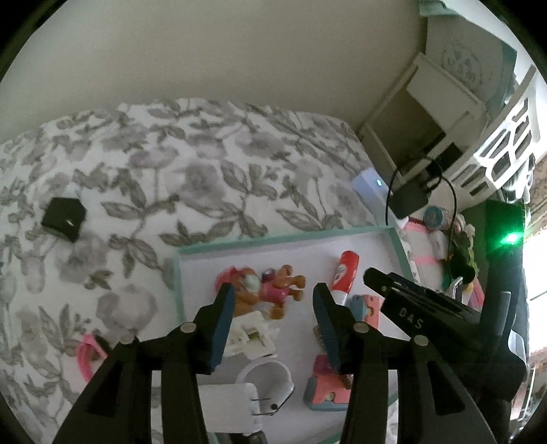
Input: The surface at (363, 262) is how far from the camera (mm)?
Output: About 267 millimetres.
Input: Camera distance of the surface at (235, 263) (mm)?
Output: That's 210 millimetres.
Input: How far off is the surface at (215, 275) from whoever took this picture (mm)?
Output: Looks like 198 millimetres.
